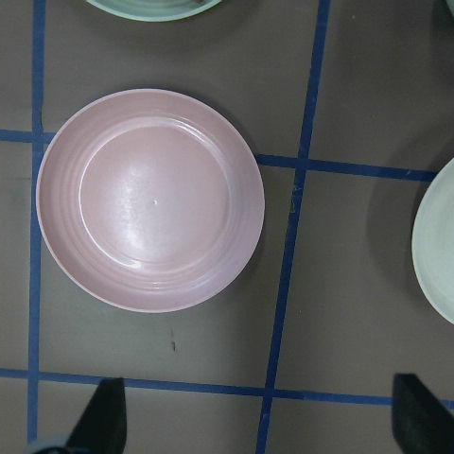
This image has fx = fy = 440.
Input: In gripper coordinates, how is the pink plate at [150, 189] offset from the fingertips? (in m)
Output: 0.081 left, 0.065 up, 0.261 forward
